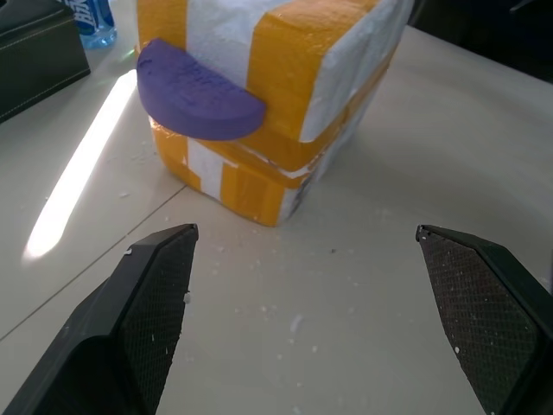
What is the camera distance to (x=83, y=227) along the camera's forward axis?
0.32 meters

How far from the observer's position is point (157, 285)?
0.07 meters

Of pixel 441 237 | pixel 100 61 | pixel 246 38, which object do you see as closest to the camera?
pixel 441 237

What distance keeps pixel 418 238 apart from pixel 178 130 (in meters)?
0.18

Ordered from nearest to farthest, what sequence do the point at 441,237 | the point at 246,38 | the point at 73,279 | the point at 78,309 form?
the point at 78,309
the point at 441,237
the point at 246,38
the point at 73,279

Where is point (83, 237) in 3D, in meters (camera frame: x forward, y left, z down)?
(0.317, 0.181, 0.027)

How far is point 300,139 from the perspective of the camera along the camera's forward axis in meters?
0.24

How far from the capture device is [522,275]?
2.70 inches

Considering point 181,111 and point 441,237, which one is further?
point 181,111

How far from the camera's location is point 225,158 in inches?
11.61

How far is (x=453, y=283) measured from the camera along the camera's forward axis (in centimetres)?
8.4

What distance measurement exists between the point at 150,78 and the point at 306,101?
0.337 ft

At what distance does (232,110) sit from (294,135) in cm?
4.7

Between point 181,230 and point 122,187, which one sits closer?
point 181,230

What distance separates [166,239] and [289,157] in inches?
7.38

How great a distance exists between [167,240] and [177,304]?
0.053ft

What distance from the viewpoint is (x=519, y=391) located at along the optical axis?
6.1 cm

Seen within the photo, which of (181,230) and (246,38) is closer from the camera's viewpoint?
(181,230)

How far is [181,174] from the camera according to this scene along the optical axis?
34.9 centimetres

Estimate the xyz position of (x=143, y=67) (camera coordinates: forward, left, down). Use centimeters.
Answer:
(22.6, 8.9, -9.4)

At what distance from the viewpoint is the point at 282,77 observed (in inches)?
8.39

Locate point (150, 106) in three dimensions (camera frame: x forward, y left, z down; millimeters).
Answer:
(226, 84, -68)
